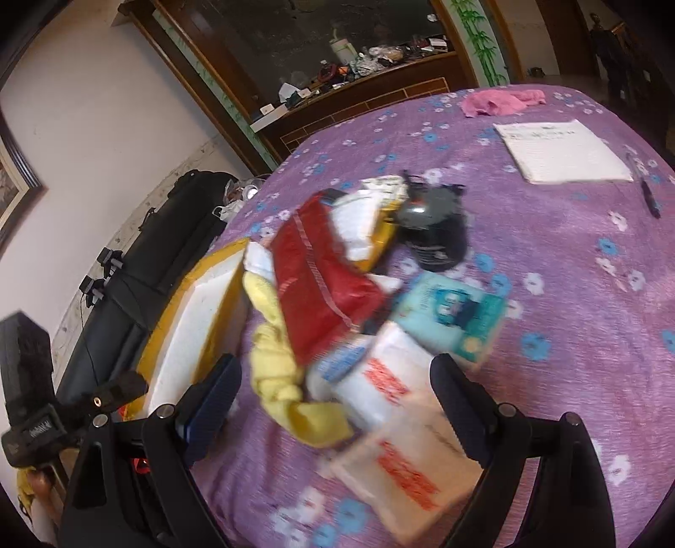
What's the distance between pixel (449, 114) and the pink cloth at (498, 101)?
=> 119 mm
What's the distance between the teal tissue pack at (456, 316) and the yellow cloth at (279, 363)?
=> 134 mm
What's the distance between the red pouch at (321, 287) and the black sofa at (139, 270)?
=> 1272 mm
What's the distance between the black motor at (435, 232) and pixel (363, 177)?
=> 258 mm
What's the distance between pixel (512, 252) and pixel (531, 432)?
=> 184 mm
